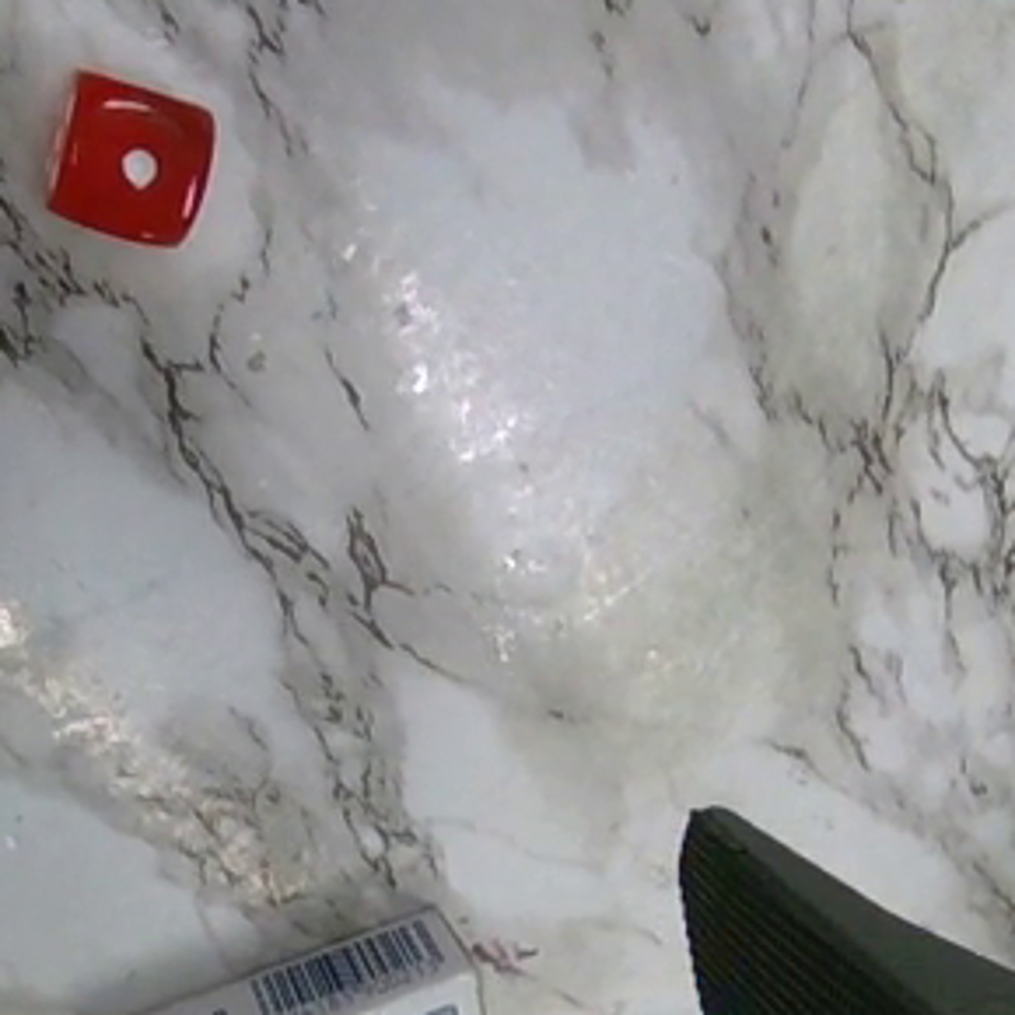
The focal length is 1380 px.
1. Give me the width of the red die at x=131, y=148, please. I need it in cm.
about 1.7 centimetres
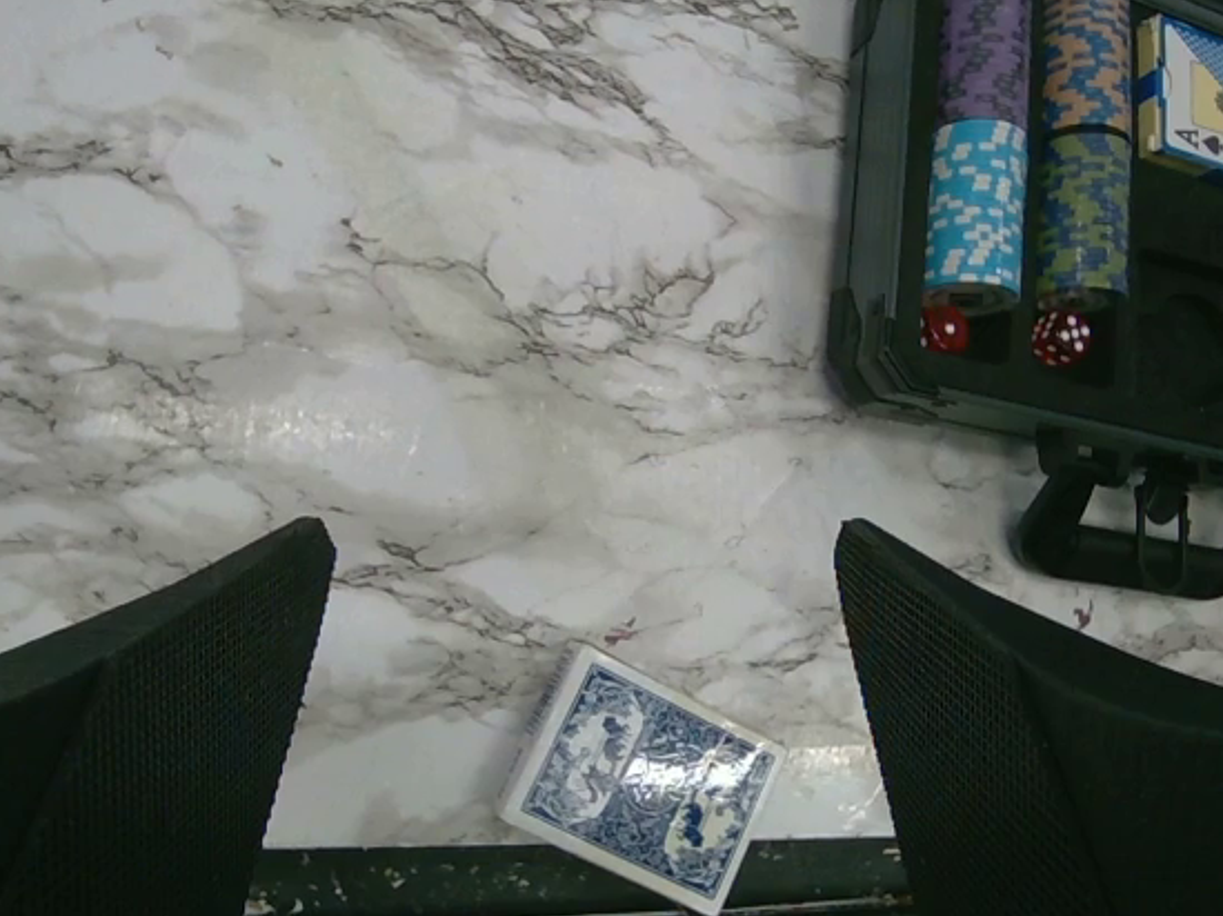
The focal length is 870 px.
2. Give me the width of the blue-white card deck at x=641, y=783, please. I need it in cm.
about 6.3 centimetres
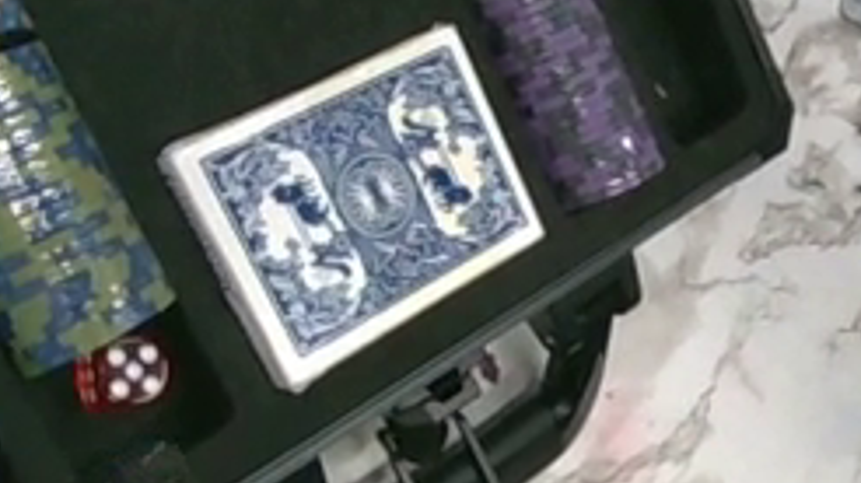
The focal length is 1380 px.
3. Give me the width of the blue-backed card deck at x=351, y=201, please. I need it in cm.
about 6.3 centimetres
